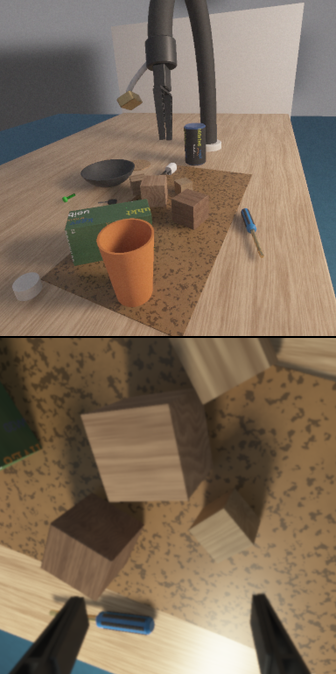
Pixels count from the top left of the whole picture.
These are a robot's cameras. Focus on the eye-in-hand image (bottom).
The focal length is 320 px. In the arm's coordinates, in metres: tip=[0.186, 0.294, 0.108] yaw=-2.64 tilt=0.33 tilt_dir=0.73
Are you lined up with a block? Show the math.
Block: at (151, 446)
Spot straight below the gripper: (242, 469)
Error right in the image ≈ -0.043 m
Error up in the image ≈ 0.030 m
Image right, in the arm's axes = (cos(yaw), sin(yaw)) = (cos(-2.64), sin(-2.64)) = (-0.877, -0.481)
Image up, in the arm's axes = (-sin(yaw), cos(yaw)) = (0.481, -0.877)
Move = error right × image right + error up × image up = -0.043 × (-0.877, -0.481) + 0.030 × (0.481, -0.877) = (0.052, -0.006) m
New position = tip + move = (0.186, 0.294) + (0.052, -0.006) = (0.238, 0.288) m
Distance to move = √(0.052² + (-0.006)²) = 0.052 m
Lined up (within 0.02 m)? 0.052 ≥ 0.02, so no
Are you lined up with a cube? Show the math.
Cube: at (226, 526)
Spot straight below the gripper: (242, 469)
Error right in the image ≈ -0.003 m
Error up in the image ≈ -0.028 m
Image right, in the arm's axes = (cos(yaw), sin(yaw)) = (cos(-2.64), sin(-2.64)) = (-0.877, -0.481)
Image up, in the arm's axes = (-sin(yaw), cos(yaw)) = (0.481, -0.877)
Move = error right × image right + error up × image up = -0.003 × (-0.877, -0.481) + (-0.028) × (0.481, -0.877) = (-0.011, 0.026) m
New position = tip + move = (0.186, 0.294) + (-0.011, 0.026) = (0.175, 0.320) m
Distance to move = √((-0.011)² + 0.026²) = 0.028 m
Lined up (within 0.02 m)? 0.028 ≥ 0.02, so no
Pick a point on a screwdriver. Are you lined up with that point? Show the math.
Screwdriver: at (121, 622)
Spot straight below the gripper: (242, 469)
Error right in the image ≈ -0.114 m
Error up in the image ≈ -0.181 m
Image right, in the arm's axes = (cos(yaw), sin(yaw)) = (cos(-2.64), sin(-2.64)) = (-0.877, -0.481)
Image up, in the arm's axes = (-sin(yaw), cos(yaw)) = (0.481, -0.877)
Move = error right × image right + error up × image up = -0.114 × (-0.877, -0.481) + (-0.181) × (0.481, -0.877) = (0.013, 0.214) m
New position = tip + move = (0.186, 0.294) + (0.013, 0.214) = (0.199, 0.508) m
Distance to move = √(0.013² + 0.214²) = 0.214 m
Lined up (within 0.02 m)? 0.214 ≥ 0.02, so no
